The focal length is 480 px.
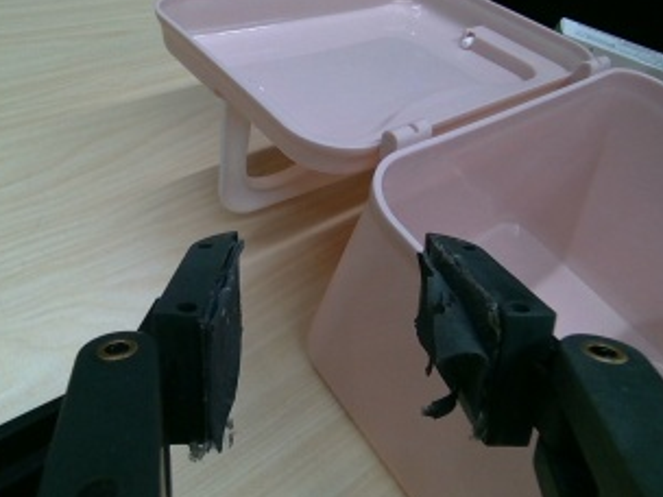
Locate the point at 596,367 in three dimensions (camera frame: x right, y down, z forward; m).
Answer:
(0.037, 0.017, 0.069)

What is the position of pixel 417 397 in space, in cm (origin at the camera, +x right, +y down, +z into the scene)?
(3.3, 5.8, 18.6)

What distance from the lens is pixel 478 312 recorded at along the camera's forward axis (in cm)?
8.5

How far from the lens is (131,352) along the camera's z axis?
0.07 m

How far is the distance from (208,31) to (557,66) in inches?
8.25

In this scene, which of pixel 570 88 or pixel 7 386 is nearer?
pixel 7 386

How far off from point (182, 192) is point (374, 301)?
170mm

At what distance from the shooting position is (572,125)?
277mm

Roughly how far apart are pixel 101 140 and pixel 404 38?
0.710 ft

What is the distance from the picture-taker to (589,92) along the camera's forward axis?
10.33 inches

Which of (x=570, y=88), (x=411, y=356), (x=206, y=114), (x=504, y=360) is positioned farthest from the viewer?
(x=206, y=114)

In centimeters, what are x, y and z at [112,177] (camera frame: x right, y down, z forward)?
(-14.0, -4.5, 29.1)

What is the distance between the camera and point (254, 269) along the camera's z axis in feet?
0.92

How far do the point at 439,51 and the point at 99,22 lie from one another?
0.28 metres

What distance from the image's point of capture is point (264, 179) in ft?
0.91

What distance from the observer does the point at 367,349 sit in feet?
0.66

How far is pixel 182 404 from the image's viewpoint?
77mm

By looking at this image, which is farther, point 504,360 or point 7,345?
point 7,345

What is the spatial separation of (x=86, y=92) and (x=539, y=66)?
306 mm

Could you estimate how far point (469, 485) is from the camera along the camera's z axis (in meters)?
0.18

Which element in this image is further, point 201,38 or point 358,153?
point 201,38

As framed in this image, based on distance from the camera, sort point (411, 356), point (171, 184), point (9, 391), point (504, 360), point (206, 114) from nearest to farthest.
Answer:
point (504, 360)
point (411, 356)
point (9, 391)
point (171, 184)
point (206, 114)
